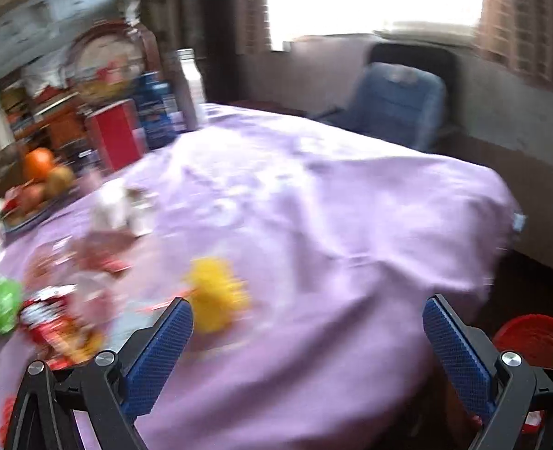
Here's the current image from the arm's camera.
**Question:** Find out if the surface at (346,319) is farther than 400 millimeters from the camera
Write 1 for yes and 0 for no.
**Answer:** 0

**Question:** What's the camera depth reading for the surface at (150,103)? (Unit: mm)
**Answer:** Around 558 millimeters.

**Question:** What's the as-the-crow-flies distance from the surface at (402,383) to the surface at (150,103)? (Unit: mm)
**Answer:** Approximately 665 millimeters.

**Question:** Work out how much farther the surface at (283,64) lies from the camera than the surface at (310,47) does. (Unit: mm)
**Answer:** Just about 212 millimeters.

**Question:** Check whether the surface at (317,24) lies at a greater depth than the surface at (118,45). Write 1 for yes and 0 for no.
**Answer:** 1

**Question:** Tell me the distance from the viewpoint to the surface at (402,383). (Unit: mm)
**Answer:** Its depth is about 150 millimeters.

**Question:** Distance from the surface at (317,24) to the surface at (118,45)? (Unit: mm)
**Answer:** Just about 997 millimeters.

